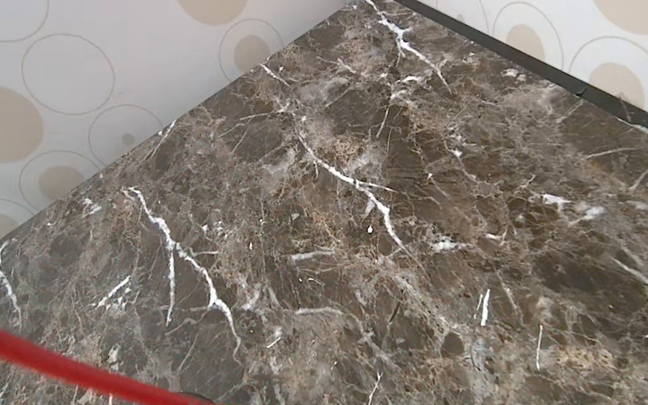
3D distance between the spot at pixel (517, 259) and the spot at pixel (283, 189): 24 cm
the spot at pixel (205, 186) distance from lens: 52 cm
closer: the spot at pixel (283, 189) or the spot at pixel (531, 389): the spot at pixel (531, 389)
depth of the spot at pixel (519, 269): 31 cm
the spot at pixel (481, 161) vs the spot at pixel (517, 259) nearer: the spot at pixel (517, 259)
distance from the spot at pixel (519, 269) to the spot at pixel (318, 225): 18 cm
